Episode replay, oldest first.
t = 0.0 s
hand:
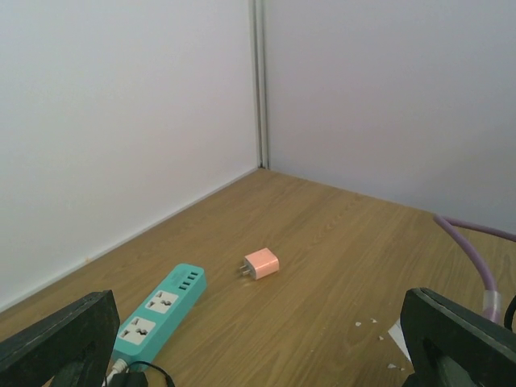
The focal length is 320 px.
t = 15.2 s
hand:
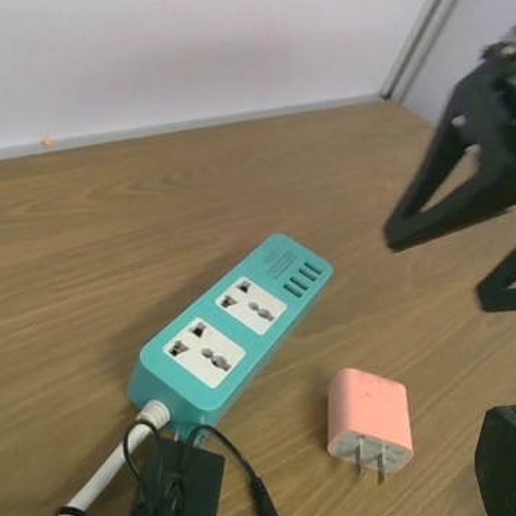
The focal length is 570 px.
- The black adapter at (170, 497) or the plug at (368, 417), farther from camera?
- The plug
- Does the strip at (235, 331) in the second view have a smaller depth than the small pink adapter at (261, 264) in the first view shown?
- Yes
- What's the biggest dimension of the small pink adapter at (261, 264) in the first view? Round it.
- Approximately 0.06 metres
